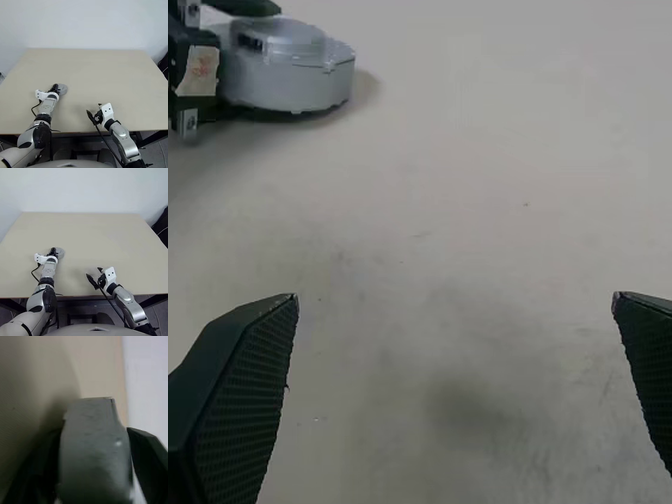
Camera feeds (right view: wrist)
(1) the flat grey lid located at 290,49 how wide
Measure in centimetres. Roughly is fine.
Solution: 7
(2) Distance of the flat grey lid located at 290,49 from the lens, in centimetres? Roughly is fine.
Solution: 25
